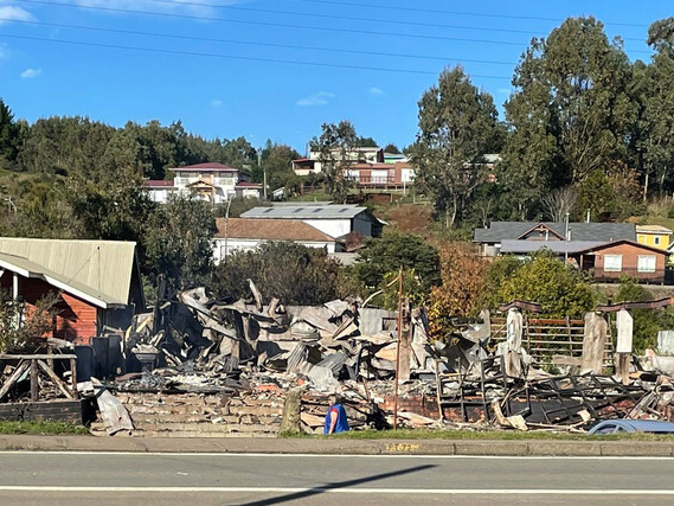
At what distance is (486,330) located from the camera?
98.5 feet

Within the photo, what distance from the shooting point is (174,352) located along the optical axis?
3236cm

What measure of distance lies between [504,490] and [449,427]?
10636mm

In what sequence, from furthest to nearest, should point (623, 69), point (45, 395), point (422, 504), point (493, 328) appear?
point (623, 69) > point (493, 328) > point (45, 395) > point (422, 504)

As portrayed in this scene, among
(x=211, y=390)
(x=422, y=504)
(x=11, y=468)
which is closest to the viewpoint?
(x=422, y=504)

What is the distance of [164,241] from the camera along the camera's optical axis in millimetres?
54259

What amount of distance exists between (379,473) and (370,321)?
2328 centimetres

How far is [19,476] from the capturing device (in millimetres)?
10451

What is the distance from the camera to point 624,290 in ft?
155

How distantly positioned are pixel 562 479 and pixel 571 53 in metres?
69.9

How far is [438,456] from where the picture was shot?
41.9ft

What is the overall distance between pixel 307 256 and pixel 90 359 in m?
30.2

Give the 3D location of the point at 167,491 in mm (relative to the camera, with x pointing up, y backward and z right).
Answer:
(-2585, -9730, -1838)

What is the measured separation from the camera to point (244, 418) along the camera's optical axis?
71.3ft

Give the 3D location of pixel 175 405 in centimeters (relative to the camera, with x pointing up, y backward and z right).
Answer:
(-374, -2193, -394)

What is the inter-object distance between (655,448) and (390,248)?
45.3 meters

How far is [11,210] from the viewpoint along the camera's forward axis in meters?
70.9

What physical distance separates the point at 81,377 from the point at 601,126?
6195cm

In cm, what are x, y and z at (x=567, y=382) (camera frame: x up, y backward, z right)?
(-350, -2406, 625)

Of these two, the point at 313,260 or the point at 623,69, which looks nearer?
the point at 313,260

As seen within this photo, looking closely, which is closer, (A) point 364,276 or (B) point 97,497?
(B) point 97,497

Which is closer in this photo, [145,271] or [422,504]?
[422,504]

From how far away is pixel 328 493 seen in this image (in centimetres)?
976
